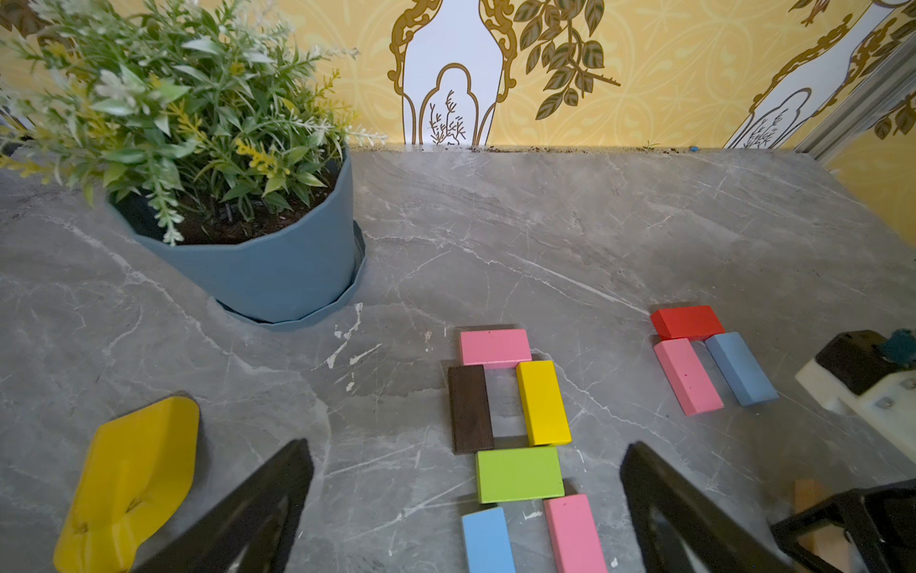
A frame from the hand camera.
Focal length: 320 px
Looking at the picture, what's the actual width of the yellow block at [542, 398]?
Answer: 32 mm
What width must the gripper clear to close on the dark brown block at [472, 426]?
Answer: 29 mm
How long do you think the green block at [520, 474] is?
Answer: 60 mm
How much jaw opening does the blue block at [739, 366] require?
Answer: 32 mm
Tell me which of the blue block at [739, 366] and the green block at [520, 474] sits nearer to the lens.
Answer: the green block
